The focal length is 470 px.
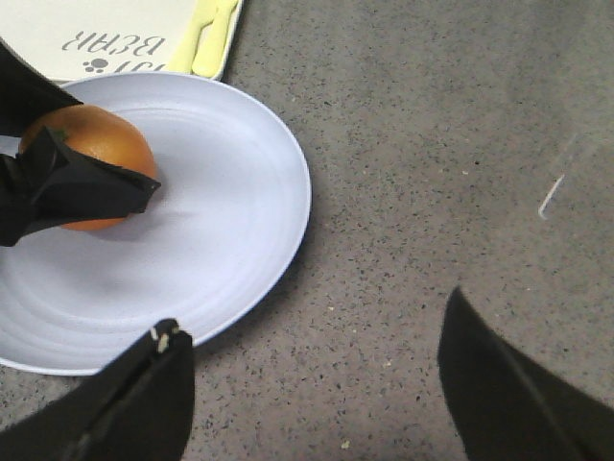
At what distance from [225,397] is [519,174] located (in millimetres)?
252

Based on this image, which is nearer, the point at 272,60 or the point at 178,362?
the point at 178,362

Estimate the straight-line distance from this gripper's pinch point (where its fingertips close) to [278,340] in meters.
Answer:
0.151

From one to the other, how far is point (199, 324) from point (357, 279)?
9.6 cm

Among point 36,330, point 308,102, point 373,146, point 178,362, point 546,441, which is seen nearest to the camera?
point 546,441

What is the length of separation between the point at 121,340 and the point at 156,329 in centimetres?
16.9

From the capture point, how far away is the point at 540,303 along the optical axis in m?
0.281

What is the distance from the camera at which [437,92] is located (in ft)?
1.296

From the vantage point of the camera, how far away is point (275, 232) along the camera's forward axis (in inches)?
11.38

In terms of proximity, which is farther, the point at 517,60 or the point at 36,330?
the point at 517,60

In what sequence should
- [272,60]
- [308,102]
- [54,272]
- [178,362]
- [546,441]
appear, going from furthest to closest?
[272,60] → [308,102] → [54,272] → [178,362] → [546,441]

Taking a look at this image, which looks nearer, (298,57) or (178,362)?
(178,362)

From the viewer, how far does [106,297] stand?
0.273 metres

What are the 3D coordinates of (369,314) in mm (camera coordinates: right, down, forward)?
(38, 55, 273)

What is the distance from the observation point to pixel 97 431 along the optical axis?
0.070 meters

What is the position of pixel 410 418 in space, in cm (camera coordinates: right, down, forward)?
(5.4, 10.0, 24.0)

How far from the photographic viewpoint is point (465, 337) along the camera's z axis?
98 mm

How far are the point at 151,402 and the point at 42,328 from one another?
202 mm

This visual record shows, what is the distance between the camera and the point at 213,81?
343 millimetres

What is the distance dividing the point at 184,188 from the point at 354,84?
17.3cm

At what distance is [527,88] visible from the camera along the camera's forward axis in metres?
0.402

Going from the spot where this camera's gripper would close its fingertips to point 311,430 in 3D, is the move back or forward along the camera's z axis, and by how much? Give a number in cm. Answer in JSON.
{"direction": "forward", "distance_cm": 11.8}

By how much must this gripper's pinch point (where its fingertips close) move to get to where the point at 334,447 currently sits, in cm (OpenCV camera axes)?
(1.2, 7.8, 11.4)

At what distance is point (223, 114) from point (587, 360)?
10.90 inches

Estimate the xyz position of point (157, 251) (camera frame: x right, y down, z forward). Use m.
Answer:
(-0.090, 0.020, 0.292)

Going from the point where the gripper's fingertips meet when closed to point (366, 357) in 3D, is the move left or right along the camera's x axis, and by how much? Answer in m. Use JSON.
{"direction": "right", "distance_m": 0.031}

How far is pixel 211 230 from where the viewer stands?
0.986 feet
